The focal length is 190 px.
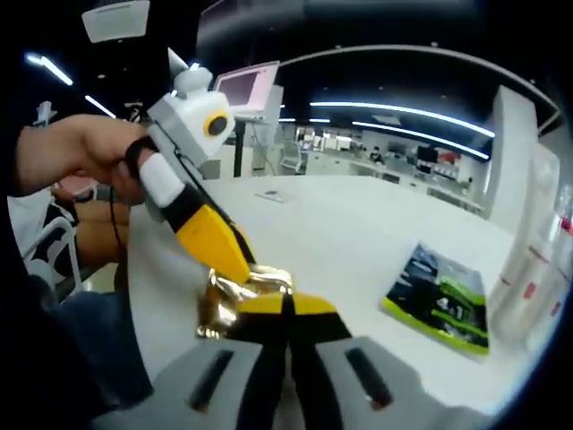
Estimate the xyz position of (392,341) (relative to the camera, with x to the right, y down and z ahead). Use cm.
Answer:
(7.3, 8.9, 9.1)

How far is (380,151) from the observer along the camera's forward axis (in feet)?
15.62

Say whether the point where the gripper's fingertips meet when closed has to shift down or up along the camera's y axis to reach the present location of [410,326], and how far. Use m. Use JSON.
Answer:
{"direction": "down", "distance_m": 0.032}

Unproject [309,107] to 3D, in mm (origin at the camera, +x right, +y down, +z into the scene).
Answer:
(679, -3053, 4820)

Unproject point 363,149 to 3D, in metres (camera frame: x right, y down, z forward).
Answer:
(2.262, -1.856, 4.976)

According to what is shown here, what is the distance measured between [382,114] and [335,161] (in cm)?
327.8

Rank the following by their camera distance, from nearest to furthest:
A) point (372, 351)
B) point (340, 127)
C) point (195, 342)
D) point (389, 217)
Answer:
point (372, 351) → point (195, 342) → point (389, 217) → point (340, 127)

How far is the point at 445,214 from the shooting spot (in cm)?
46.5

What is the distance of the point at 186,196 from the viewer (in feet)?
0.35

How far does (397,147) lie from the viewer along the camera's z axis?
4.51 meters

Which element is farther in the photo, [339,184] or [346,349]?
[339,184]

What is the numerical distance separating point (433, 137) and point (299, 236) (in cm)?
592.7

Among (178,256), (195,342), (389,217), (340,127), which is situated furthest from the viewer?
(340,127)

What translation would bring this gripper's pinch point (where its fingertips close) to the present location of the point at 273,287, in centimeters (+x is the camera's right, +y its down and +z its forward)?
(-2.0, 0.0, 0.4)

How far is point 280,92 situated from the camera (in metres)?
4.26

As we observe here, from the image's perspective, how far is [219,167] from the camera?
1.88 m

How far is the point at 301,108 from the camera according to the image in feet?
16.11

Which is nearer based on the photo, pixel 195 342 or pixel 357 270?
pixel 195 342

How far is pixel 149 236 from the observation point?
0.17 metres

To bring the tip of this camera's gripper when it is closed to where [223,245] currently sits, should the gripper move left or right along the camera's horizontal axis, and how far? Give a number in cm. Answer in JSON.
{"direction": "left", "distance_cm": 5.1}

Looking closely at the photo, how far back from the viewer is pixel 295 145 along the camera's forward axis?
129.10 inches

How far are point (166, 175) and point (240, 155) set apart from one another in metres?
0.74

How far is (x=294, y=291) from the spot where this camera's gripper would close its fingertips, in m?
0.01

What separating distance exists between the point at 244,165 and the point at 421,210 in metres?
1.84

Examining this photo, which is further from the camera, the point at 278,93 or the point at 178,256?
the point at 278,93

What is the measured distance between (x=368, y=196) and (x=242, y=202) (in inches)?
14.18

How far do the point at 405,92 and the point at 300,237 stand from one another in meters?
4.40
